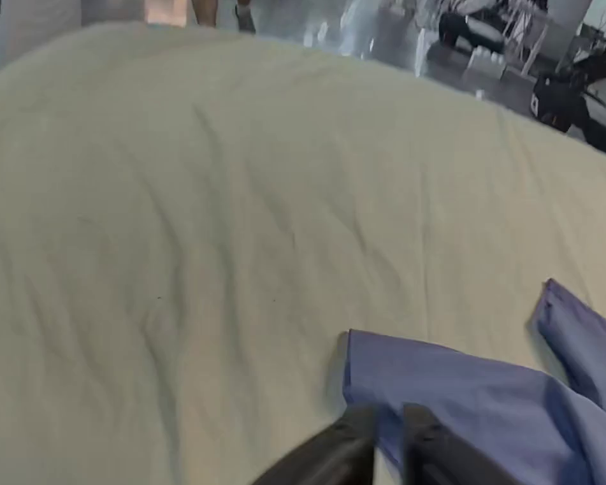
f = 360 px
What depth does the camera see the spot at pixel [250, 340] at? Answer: Roughly 0.246 meters
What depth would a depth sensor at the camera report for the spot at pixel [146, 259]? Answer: Roughly 0.284 meters
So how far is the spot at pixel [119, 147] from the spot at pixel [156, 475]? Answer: Roughly 0.339 meters
